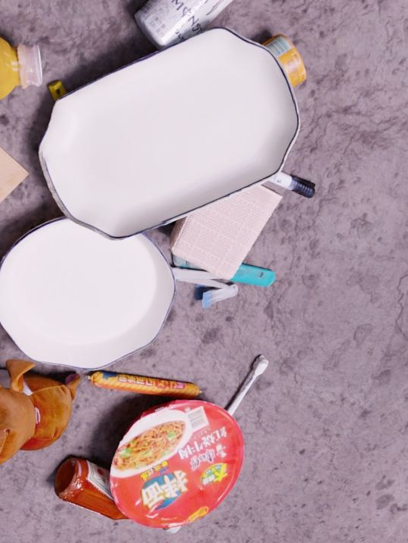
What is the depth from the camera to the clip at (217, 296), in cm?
88.8
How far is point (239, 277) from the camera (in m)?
0.871
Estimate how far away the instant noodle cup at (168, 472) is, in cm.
94.4
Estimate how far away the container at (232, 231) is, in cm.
78.4
